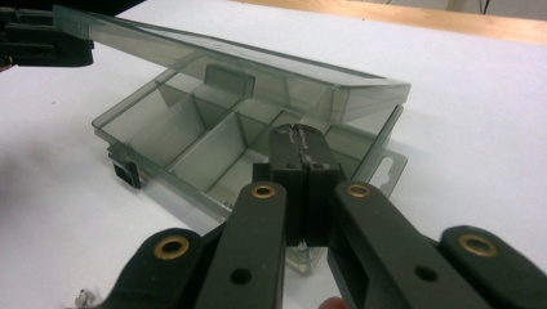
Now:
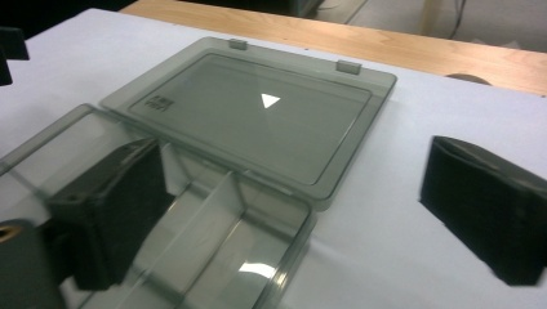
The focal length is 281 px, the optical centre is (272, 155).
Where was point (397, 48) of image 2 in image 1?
[439, 21]
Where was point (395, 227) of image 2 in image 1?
[453, 128]
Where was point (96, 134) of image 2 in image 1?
hidden
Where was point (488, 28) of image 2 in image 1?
hidden
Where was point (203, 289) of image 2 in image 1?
hidden
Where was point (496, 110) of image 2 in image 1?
[529, 57]
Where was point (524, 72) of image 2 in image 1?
out of view
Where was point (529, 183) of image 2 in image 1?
on the gripper
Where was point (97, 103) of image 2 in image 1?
hidden
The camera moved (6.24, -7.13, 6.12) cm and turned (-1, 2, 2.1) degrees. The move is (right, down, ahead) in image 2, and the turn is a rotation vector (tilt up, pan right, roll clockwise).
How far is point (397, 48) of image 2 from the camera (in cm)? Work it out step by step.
In image 1: (439, 21)
Lens distortion: small
Corrected for the turn = (439, 21) rotated by (1, -2, -2.1) degrees = (422, 12)
Parallax in y = 12 − 48 = -36 px
Pixels from centre = 12 − 155 = -143 px
Depth = (focal length × move down − pixels from centre × move ahead) / parallax = (281 × (-7.13) − (-143) × 6.12) / (-36) = (-2003.53 − (-875.16)) / (-36) = -1128.37 / (-36) = 31.3 cm
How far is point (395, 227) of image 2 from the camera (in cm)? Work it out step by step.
In image 1: (453, 128)
Lens distortion: small
Corrected for the turn = (453, 128) rotated by (1, -2, -2.1) degrees = (439, 117)
Parallax in y = 117 − 227 = -110 px
Pixels from centre = 117 − 155 = -38 px
Depth = (focal length × move down − pixels from centre × move ahead) / parallax = (281 × (-7.13) − (-38) × 6.12) / (-110) = (-2003.53 − (-232.56)) / (-110) = -1770.97 / (-110) = 16.1 cm
